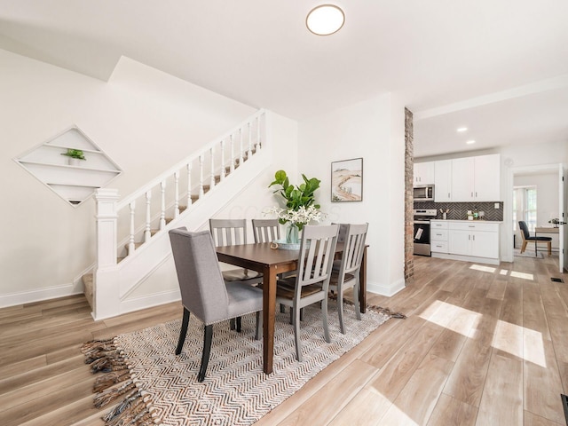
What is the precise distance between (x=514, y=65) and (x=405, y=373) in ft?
11.1

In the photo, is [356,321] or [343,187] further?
[343,187]

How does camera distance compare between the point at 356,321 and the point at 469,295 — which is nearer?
the point at 356,321

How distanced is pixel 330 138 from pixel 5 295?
4638 mm

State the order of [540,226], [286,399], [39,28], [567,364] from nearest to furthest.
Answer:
1. [286,399]
2. [567,364]
3. [39,28]
4. [540,226]

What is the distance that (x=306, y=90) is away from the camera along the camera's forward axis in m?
3.50

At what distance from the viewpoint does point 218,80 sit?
130 inches

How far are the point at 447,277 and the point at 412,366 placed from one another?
10.5 ft

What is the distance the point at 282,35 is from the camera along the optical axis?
2.40 m

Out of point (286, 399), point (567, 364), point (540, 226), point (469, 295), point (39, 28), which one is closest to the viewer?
point (286, 399)

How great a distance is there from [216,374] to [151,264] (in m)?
1.66

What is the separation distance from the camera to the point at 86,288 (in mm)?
2928

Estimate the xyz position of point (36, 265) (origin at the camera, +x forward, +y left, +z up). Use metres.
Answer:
(3.00, 2.91, -0.62)

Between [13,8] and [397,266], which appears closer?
[13,8]

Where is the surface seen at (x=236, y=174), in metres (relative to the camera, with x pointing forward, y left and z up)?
(3.80, 0.71, 0.58)

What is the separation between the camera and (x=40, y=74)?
2996mm

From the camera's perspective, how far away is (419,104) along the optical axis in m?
3.86

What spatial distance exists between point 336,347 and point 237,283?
0.96 m

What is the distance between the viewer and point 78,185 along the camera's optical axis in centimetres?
330

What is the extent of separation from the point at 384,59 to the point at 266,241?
2415 millimetres

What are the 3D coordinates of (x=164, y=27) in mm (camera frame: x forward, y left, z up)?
(2334, 1094, 1704)

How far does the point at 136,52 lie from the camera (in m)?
2.73

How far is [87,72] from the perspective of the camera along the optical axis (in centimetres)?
319
